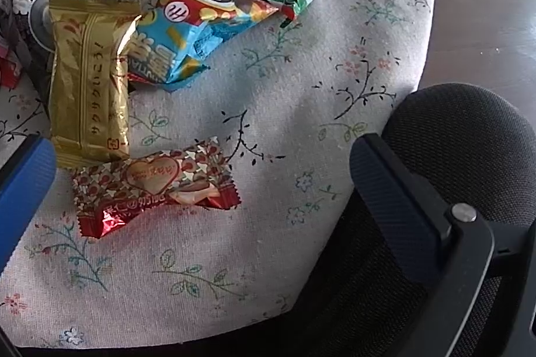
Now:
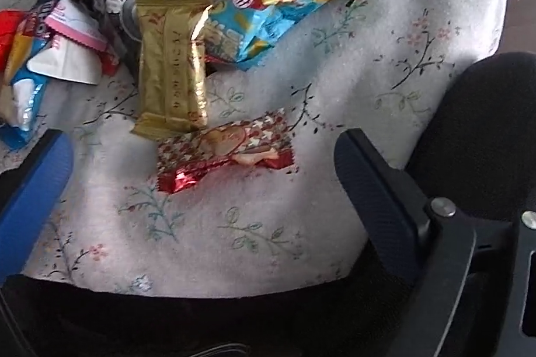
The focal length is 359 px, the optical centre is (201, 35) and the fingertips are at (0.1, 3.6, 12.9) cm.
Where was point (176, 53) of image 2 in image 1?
[96, 69]
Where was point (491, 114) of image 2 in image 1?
[440, 146]
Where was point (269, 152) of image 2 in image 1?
[209, 189]
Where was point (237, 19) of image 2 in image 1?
[169, 34]
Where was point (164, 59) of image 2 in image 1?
[82, 75]
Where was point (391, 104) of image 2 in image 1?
[336, 135]
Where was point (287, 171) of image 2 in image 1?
[230, 210]
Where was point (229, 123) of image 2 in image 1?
[157, 153]
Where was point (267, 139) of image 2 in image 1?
[202, 172]
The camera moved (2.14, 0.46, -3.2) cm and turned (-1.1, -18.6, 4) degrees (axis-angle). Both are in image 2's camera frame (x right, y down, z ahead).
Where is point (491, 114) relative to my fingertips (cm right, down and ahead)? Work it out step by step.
In image 1: (440, 146)
Lens distortion: large, but it has little effect on this depth
Without the rotation = (440, 146) rotated by (1.1, 18.6, -4) degrees = (673, 149)
Disparity in x = 673 − 491 = 182 px
Pixels from centre = 673 − 201 = 472 px
Depth = (focal length × move right − pixels from centre × move ahead) ÷ disparity = (359 × 2.14 − 472 × (-3.2)) ÷ 182 = (768.26 − (-1510.4)) ÷ 182 = 2278.66 ÷ 182 = 12.5 cm
Right of the camera ≈ 13.7 cm
Down from the camera ≈ 3.7 cm
Offset = (right, down, depth) − fingertips = (13.7, 3.7, 12.5) − (0.1, 3.6, 12.9) = (13.6, 0.1, -0.4) cm
Between the fingers? no
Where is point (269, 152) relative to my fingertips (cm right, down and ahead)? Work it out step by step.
In image 1: (209, 189)
Lens distortion: small
Without the rotation = (209, 189) rotated by (1.1, 18.6, -4) degrees = (342, 186)
Disparity in x = 342 − 269 = 73 px
Pixels from centre = 342 − 201 = 141 px
Depth = (focal length × move right − pixels from centre × move ahead) ÷ disparity = (359 × 2.14 − 141 × (-3.2)) ÷ 73 = (768.26 − (-451.2)) ÷ 73 = 1219.46 ÷ 73 = 16.7 cm
Right of the camera ≈ 3.3 cm
Down from the camera ≈ 5.7 cm
Offset = (right, down, depth) − fingertips = (3.3, 5.7, 16.7) − (0.1, 3.6, 12.9) = (3.2, 2.1, 3.8) cm
Between the fingers? no
